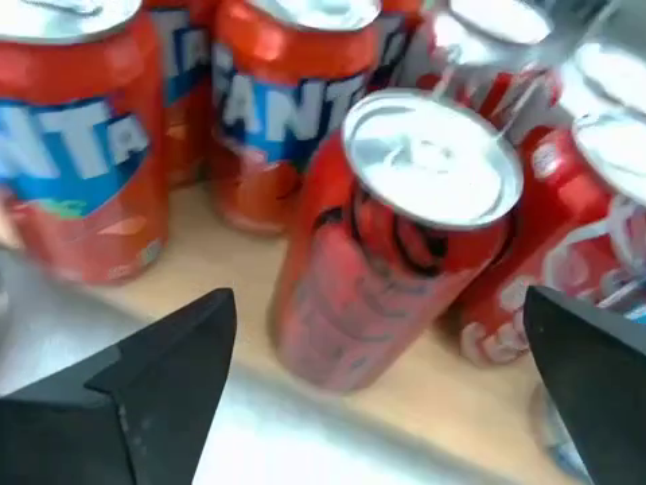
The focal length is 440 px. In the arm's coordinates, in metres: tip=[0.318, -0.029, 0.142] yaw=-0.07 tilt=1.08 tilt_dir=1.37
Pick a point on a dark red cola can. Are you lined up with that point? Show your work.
Dark red cola can: at (401, 231)
Where the gripper would land, going straight down: (286, 468)
Gap right in the image ≈ 0.006 m
Gap up in the image ≈ 0.025 m
Image right, in the arm's axes = (cos(yaw), sin(yaw)) = (cos(-0.07), sin(-0.07)) = (0.998, -0.070)
Image up, in the arm's axes = (-sin(yaw), cos(yaw)) = (0.070, 0.998)
Move = gap right × image right + gap up × image up = 0.006 × (0.998, -0.070) + 0.025 × (0.070, 0.998) = (0.008, 0.025) m
Target = tip + move = (0.318, -0.029) + (0.008, 0.025) = (0.326, -0.004) m
Length of the move = √(0.008² + 0.025²) = 0.026 m
Lined up (within 0.02 m)? 0.026 ≥ 0.02, so no
